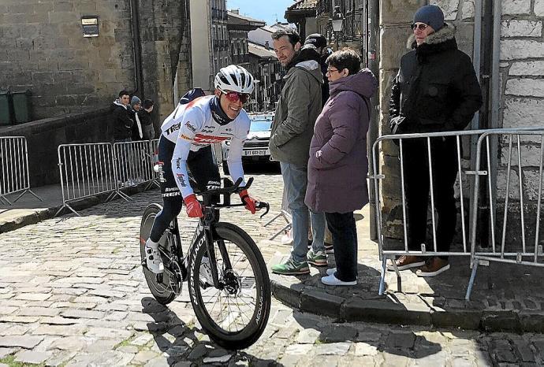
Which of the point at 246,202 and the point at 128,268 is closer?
the point at 246,202

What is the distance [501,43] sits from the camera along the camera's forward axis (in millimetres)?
6004

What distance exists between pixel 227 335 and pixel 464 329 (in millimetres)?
1714

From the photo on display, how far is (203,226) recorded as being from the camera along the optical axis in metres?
4.62

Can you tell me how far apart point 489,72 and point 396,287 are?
2.15 metres

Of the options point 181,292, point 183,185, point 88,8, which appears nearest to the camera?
point 183,185

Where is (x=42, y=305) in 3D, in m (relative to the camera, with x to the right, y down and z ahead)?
(-1.94, 1.03, 5.64)

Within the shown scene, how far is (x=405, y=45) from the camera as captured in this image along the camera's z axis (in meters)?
6.29

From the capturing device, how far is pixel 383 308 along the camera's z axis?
5.00m

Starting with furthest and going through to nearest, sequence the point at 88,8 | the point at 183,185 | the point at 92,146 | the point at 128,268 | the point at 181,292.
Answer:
the point at 88,8 > the point at 92,146 > the point at 128,268 > the point at 181,292 > the point at 183,185

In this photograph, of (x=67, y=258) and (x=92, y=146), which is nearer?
(x=67, y=258)

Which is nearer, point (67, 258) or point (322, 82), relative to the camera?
point (322, 82)

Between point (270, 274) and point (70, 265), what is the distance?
2356mm

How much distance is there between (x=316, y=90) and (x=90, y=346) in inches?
115

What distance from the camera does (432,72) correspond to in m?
5.49

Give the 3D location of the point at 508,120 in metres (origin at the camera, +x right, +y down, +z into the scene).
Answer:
(2.16, -0.57, 6.11)

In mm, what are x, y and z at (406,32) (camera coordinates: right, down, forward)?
(1262, -1417, 6273)

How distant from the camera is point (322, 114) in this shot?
17.6 ft

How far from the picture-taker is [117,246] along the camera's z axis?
25.7 ft

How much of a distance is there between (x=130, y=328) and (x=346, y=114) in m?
2.32

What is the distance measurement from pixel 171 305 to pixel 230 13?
76.8 m

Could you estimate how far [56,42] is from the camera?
61.1 ft

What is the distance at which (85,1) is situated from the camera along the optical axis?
18281 mm
